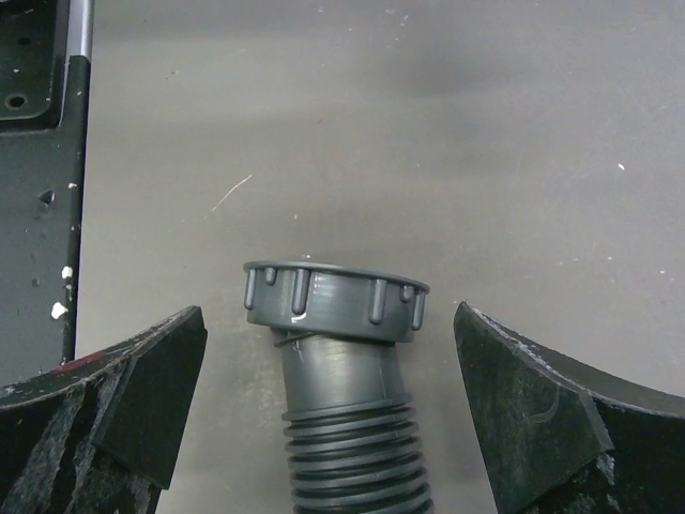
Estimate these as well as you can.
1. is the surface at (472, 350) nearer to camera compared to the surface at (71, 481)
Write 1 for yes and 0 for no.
0
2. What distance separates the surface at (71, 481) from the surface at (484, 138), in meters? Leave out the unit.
0.231
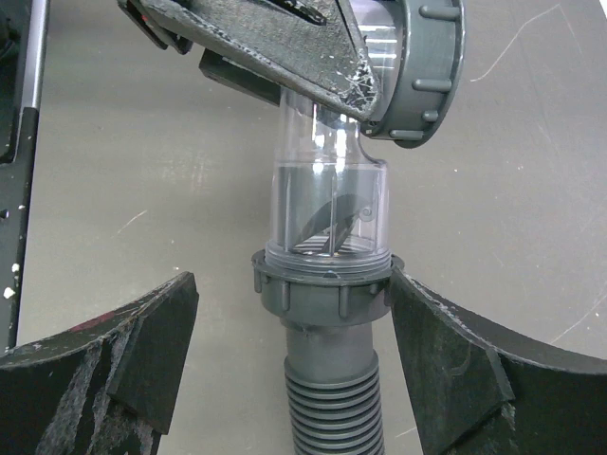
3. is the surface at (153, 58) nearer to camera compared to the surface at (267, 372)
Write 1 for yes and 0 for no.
0
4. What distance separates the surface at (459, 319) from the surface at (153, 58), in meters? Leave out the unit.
0.339
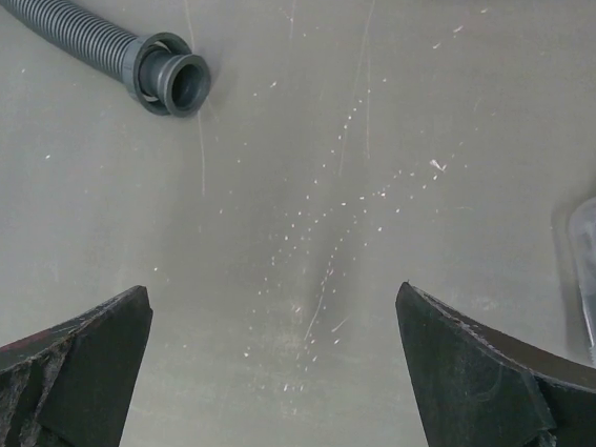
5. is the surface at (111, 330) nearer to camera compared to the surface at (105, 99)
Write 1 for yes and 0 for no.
1
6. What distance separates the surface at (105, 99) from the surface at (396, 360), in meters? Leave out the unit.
0.365
